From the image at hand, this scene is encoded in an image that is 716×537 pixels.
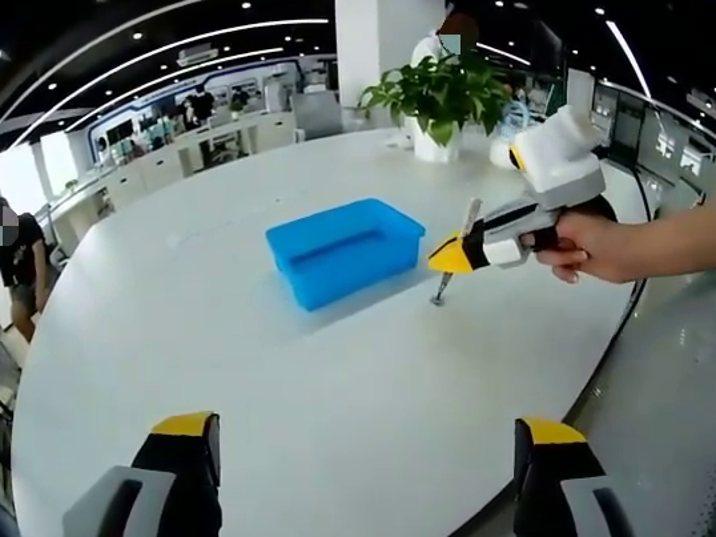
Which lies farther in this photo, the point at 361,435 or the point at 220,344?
the point at 220,344

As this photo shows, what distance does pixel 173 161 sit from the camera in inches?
78.29

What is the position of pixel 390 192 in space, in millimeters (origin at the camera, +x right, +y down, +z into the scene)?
(66, -158, 561)

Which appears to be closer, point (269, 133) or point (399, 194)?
point (399, 194)

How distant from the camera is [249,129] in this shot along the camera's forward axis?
245.9 centimetres

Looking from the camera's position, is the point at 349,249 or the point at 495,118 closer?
the point at 349,249

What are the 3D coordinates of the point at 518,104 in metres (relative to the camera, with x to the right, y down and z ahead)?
(0.426, -0.454, 0.575)

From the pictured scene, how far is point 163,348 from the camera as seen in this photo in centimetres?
26.8

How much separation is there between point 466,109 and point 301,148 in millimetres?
616

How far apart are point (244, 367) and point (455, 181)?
57.8cm

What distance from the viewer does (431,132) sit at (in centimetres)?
63.6

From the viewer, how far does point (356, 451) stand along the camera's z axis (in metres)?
0.18

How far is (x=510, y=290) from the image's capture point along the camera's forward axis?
1.011 feet

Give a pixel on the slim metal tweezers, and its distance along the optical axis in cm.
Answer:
(443,286), 29.6 cm

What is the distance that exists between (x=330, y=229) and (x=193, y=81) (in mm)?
5886

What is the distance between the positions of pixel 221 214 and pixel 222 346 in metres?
0.37

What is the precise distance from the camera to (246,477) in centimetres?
16.2

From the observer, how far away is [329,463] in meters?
0.17
